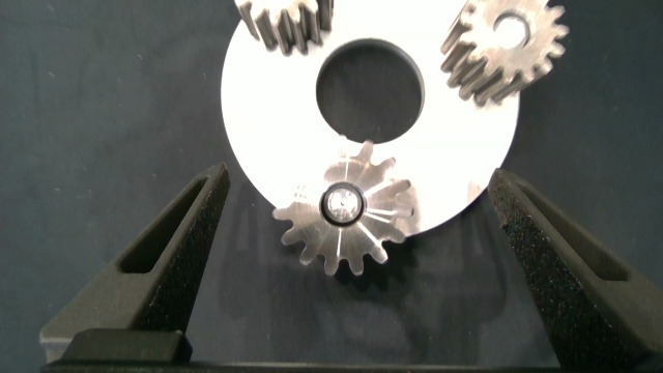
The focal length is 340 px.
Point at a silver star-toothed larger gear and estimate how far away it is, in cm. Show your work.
Pixel: (348, 211)
Opposite edges: (301, 259), (395, 179)
Span in the image = sqrt((395 - 301)**2 + (259 - 179)**2) = 123 px
Physical span ~ 4.4 cm
Distance = focal length * physical span / span in the image = 340 * 4.4 / 123 = 12.2 cm
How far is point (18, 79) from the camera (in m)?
0.165
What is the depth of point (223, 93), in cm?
16.3
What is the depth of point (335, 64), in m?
0.166
